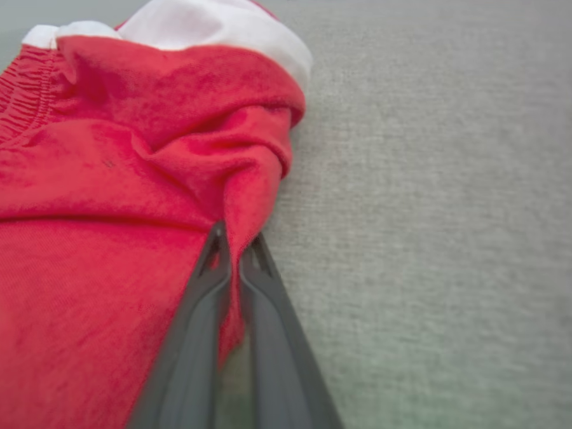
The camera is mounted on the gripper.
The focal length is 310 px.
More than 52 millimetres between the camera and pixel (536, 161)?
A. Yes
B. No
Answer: A
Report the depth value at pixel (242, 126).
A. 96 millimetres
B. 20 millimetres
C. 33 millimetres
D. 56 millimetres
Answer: A
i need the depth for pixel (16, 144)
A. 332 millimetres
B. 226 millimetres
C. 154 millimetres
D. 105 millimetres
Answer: D
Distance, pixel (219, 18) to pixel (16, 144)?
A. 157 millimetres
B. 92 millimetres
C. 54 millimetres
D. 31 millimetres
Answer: B
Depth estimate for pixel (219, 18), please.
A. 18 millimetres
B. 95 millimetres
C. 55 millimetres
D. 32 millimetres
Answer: B
